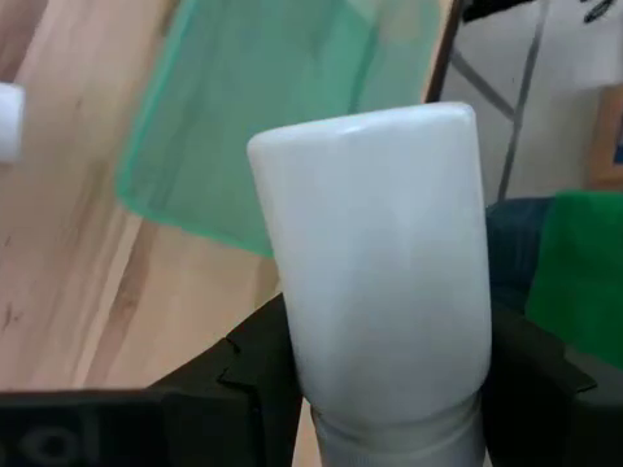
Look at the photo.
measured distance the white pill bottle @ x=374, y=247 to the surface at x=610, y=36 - 4.103 meters.
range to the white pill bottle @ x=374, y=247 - 0.067 meters.
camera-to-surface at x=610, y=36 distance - 3.069 meters.
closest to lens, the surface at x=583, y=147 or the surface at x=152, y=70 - The surface at x=152, y=70.
